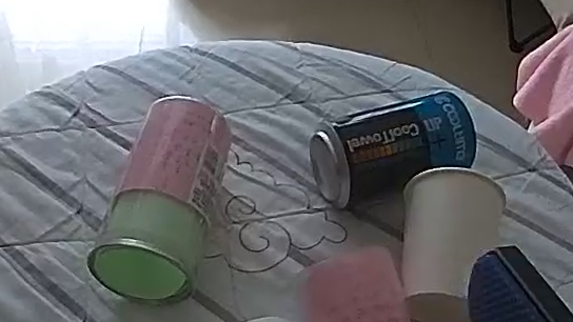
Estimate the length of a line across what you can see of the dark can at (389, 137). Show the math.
Real size: about 5.5 cm
Edges: (380, 109), (405, 185)
Apparent size = sqrt((405 - 380)^2 + (185 - 109)^2) = 80 px
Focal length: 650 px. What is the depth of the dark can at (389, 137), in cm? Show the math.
Distance from the camera = focal length * real size / apparent size = 650 * 5.5 / 80 = 44.7 cm
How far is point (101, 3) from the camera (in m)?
1.813
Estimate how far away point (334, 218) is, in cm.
44.0
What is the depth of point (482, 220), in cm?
37.2
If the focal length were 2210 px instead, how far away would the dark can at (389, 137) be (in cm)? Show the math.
Distance from the camera = focal length * real size / apparent size = 2210 * 5.5 / 80 = 151.9 cm
